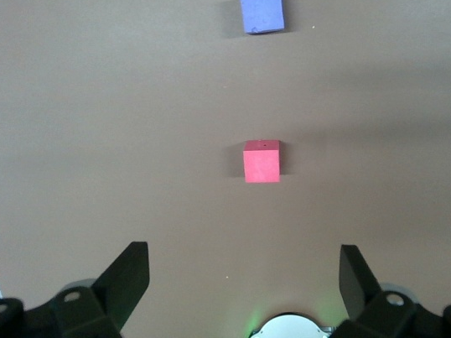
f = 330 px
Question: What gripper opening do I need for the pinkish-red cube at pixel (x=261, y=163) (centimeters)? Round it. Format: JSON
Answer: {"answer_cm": 6}

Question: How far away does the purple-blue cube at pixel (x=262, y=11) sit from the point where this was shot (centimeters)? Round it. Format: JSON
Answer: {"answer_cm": 49}

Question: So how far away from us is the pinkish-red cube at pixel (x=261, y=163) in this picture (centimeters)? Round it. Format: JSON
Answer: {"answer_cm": 56}

